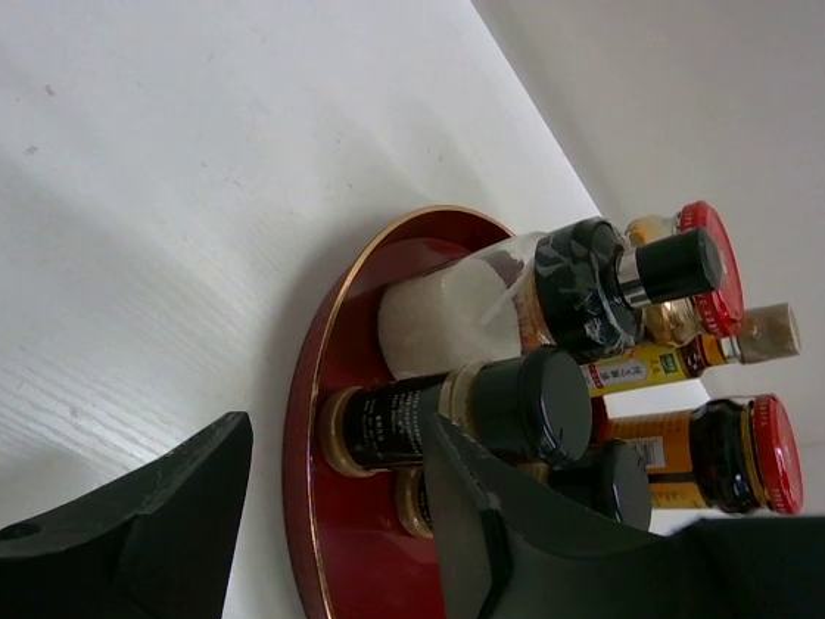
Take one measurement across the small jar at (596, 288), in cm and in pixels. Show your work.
Actual size ~ 14.3 cm
Endpoints: (381, 341), (720, 258)
Size in the image = sqrt((720 - 381)**2 + (341 - 258)**2) = 349 px
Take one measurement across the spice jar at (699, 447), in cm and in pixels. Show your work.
Actual size ~ 5.4 cm
Endpoints: (696, 408), (704, 507)
Size in the image = sqrt((704 - 696)**2 + (507 - 408)**2) = 99 px
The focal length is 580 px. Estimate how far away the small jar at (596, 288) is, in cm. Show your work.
Depth = focal length * actual size / size in the image = 580 * 14.3 / 349 = 23.8 cm
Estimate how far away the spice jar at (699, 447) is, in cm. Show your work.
Depth = focal length * actual size / size in the image = 580 * 5.4 / 99 = 31.6 cm
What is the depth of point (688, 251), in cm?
20.5
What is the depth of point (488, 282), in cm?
24.6
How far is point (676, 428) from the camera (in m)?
0.32
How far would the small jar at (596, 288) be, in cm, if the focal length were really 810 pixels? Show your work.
Depth = focal length * actual size / size in the image = 810 * 14.3 / 349 = 33.2 cm
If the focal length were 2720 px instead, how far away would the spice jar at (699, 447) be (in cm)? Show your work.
Depth = focal length * actual size / size in the image = 2720 * 5.4 / 99 = 148.4 cm
